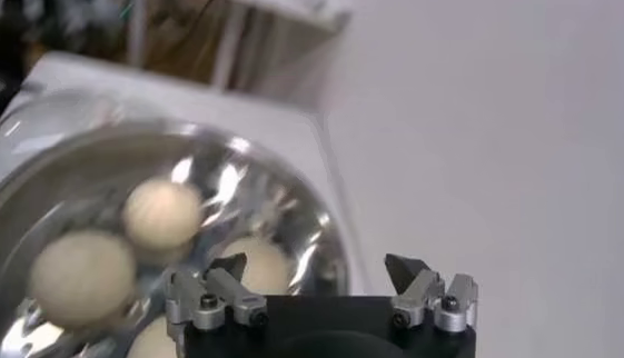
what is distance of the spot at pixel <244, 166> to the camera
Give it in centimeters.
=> approx. 43cm
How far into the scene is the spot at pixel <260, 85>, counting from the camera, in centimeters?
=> approx. 149cm
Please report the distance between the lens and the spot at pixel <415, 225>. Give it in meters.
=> approx. 0.54m
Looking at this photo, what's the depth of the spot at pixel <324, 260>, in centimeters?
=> approx. 35cm
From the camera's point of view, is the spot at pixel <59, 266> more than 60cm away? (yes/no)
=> no
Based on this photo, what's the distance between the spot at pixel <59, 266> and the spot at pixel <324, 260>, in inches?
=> approx. 9in
